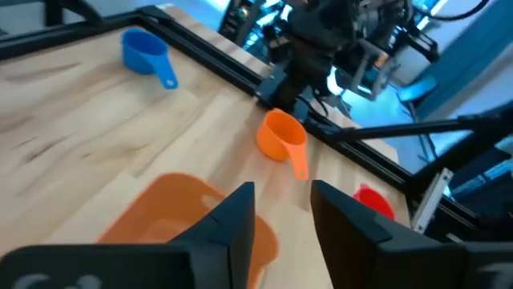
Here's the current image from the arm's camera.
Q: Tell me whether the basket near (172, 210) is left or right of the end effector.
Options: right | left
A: left
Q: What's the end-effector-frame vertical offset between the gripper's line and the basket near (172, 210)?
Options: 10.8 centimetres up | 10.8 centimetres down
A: 10.8 centimetres down
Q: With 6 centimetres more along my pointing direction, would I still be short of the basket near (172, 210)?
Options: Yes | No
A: Yes
